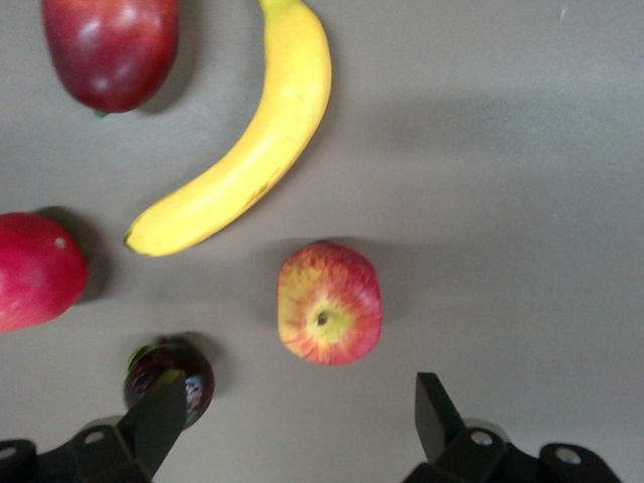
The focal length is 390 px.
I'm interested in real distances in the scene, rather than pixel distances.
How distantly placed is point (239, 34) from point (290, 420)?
0.29m

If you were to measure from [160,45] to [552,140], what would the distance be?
0.24 m

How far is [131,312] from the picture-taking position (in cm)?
29.5

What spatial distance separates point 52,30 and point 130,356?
0.21 meters

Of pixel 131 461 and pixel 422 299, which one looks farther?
pixel 422 299

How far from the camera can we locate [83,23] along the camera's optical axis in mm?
190

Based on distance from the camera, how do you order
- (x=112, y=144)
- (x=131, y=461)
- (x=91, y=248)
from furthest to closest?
1. (x=91, y=248)
2. (x=112, y=144)
3. (x=131, y=461)

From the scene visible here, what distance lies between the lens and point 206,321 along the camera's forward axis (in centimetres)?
29.5

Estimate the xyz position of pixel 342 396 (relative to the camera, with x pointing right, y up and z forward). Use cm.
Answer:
(1.4, -12.1, 31.2)

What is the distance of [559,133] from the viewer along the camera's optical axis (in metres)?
0.25

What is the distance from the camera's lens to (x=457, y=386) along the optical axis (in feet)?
1.01

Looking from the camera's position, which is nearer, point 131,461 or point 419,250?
point 131,461

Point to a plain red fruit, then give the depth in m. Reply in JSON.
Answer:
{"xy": [35, 272], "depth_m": 0.229}

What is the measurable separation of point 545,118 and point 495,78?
0.04 metres

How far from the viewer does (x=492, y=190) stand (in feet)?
0.86

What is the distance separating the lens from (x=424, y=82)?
243 millimetres

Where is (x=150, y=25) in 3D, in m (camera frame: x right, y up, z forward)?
(-0.090, 0.113, 0.198)

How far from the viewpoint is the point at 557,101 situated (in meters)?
0.24
